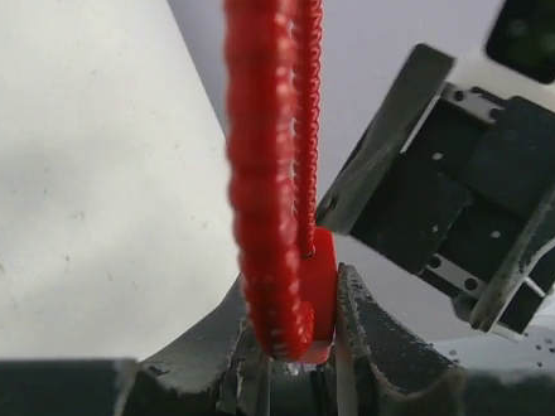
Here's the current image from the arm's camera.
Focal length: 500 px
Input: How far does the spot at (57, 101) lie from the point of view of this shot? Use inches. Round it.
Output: I'd say 15 inches.
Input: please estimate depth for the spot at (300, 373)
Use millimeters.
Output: I'd estimate 526 millimeters.
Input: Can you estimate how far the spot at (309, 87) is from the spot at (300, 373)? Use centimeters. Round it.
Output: Around 47 centimeters, point to point.
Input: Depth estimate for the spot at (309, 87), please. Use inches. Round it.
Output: The spot at (309, 87) sits about 4 inches away.
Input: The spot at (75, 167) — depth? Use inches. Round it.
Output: Looks like 15 inches.
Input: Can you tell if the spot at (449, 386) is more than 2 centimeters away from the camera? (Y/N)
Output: Y
